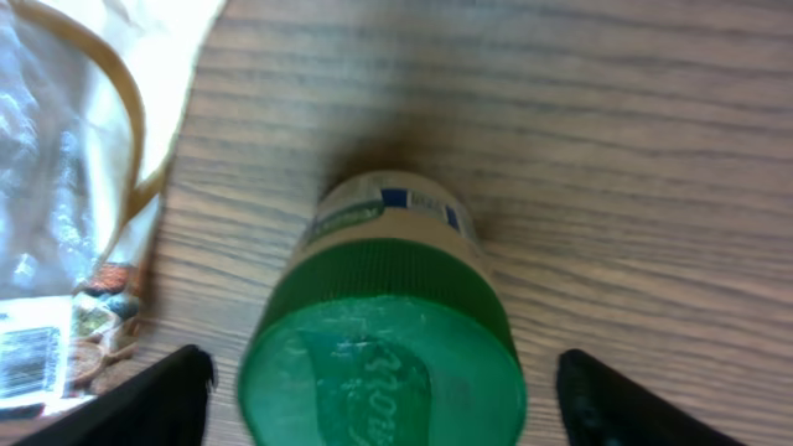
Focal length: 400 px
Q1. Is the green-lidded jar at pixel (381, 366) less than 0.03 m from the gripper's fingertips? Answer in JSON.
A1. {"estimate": true}

